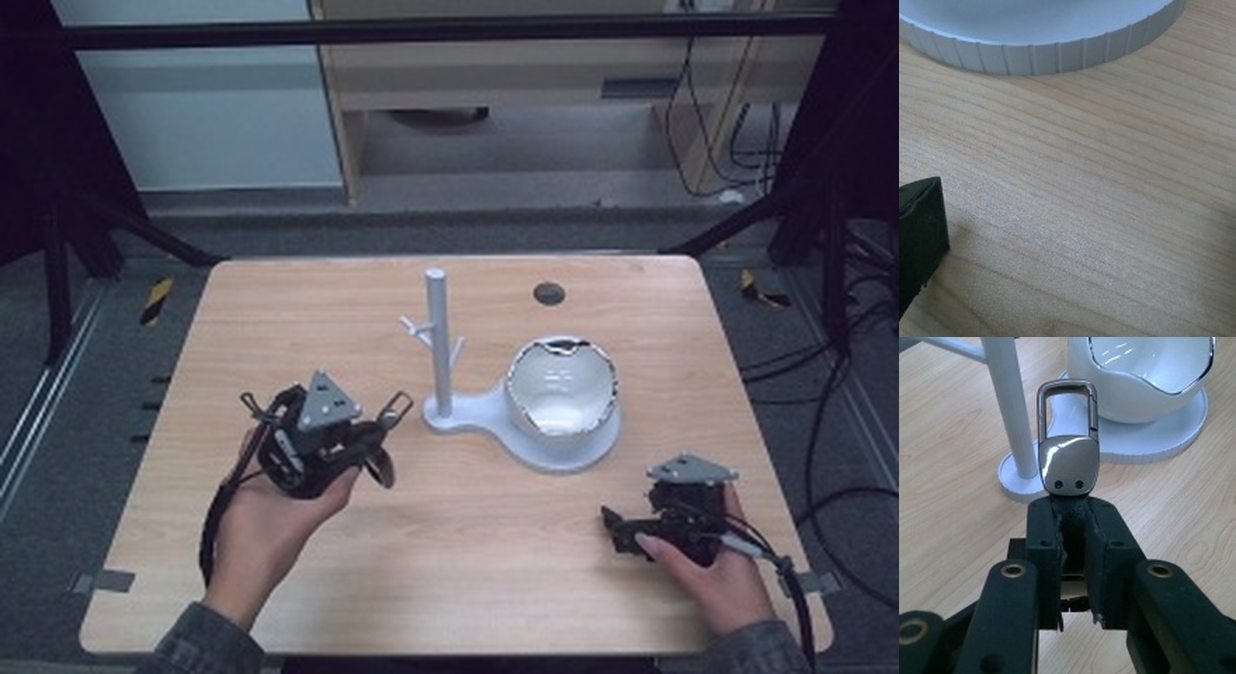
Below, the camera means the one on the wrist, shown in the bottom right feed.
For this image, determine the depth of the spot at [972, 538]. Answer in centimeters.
Roughly 27.3 centimeters from the viewpoint.
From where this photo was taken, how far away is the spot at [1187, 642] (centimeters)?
That's 5.4 centimeters.
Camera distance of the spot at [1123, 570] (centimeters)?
Roughly 8.2 centimeters from the viewpoint.
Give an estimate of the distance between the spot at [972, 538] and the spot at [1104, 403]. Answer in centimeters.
They're about 17.1 centimeters apart.
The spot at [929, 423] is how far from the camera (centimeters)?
34.8 centimeters.
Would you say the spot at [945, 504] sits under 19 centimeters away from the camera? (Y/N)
N
